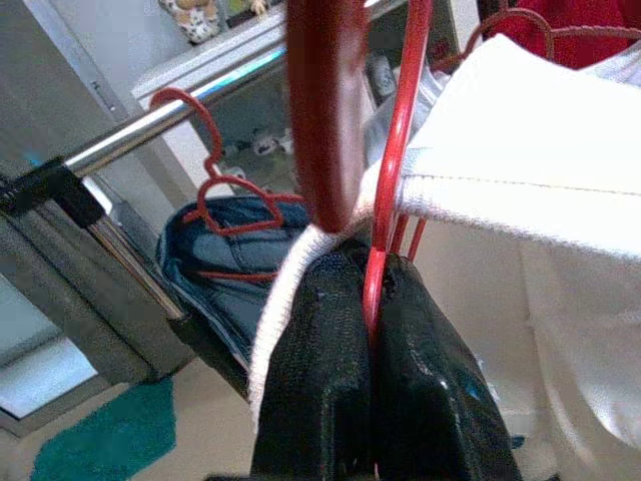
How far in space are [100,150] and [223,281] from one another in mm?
193

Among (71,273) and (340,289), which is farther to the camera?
(71,273)

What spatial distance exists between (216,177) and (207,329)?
0.520 ft

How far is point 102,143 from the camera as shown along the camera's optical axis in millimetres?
320

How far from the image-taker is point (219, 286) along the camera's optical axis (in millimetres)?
464

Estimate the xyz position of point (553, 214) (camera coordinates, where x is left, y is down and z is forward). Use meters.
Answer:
(-0.040, -0.005, 0.069)

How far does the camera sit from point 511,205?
6.9 cm

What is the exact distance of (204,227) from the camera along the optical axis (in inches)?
16.70

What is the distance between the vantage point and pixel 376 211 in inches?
2.82

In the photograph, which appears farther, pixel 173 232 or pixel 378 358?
pixel 173 232

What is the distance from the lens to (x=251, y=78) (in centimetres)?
33.6

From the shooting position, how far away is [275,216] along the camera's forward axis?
1.288 ft

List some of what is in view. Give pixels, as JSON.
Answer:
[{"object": "red hanger", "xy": [397, 170]}]

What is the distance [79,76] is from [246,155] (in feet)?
1.683

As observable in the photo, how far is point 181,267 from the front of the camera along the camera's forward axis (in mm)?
435

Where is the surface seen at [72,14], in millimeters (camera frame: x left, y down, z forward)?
(614, -567, 983)

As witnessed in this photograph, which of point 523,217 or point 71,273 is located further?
point 71,273

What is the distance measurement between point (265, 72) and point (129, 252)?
200 millimetres
